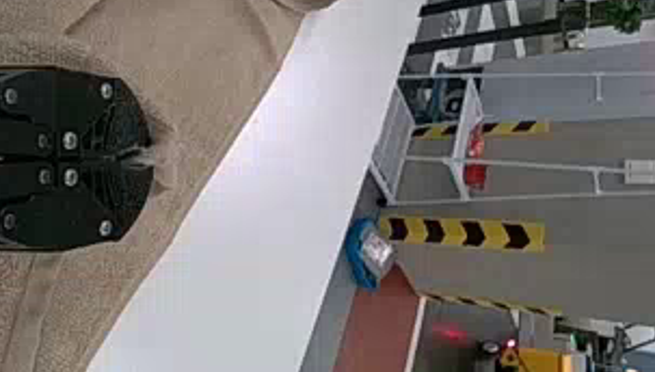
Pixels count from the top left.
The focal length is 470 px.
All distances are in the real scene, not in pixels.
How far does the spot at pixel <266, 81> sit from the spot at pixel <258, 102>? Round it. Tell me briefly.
approx 1 inch
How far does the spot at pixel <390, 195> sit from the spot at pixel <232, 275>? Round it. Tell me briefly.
approx 83 inches
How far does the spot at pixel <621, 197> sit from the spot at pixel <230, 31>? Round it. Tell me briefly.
approx 83 inches
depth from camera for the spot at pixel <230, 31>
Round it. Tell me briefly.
Somewhere near 14 inches.
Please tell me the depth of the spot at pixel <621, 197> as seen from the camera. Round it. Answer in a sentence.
The camera is 79 inches from the spot at pixel <621, 197>.
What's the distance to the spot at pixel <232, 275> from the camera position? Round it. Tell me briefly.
Depth: 15 inches.
